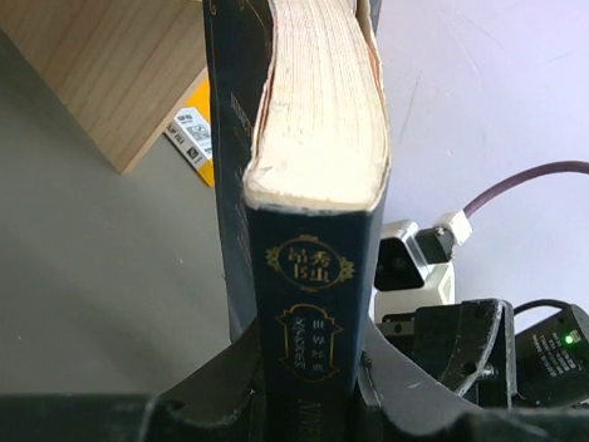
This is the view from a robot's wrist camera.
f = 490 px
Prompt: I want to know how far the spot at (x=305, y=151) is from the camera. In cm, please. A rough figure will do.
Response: The camera is 7 centimeters from the spot at (x=305, y=151).

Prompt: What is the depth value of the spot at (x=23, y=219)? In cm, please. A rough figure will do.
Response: 37 centimeters from the camera.

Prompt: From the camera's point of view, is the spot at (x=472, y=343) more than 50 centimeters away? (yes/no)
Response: No.

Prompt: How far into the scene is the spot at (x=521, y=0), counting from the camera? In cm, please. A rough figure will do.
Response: Roughly 63 centimeters from the viewpoint.

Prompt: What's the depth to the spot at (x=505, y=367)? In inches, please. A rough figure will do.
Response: The depth is 10 inches.

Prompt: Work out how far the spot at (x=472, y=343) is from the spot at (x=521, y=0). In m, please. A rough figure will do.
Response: The distance is about 0.55 meters.

